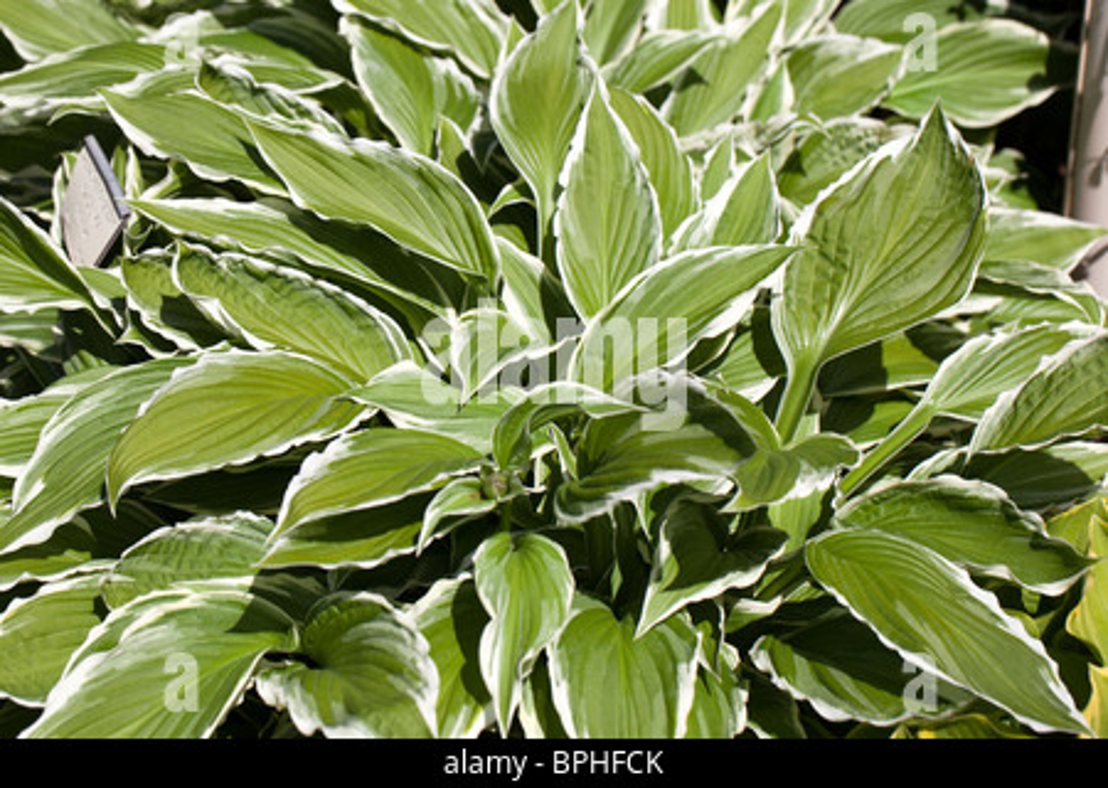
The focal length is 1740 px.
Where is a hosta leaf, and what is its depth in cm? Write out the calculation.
Pixel: (882, 259)
Opposite edges: (779, 427), (963, 146)
Apparent size = √((963 − 779)² + (427 − 146)²) = 336 px
True size ≈ 17.8 cm
Depth = focal length × true size / apparent size = 1740 × 17.8 / 336 = 92.2 cm
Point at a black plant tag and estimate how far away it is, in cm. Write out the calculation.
Pixel: (92, 208)
Opposite edges: (89, 264), (94, 139)
Apparent size = √((94 − 89)² + (264 − 139)²) = 125 px
True size ≈ 7.6 cm
Depth = focal length × true size / apparent size = 1740 × 7.6 / 125 = 105.8 cm
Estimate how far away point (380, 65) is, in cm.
112.2
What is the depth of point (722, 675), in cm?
89.5
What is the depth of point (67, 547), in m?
0.988
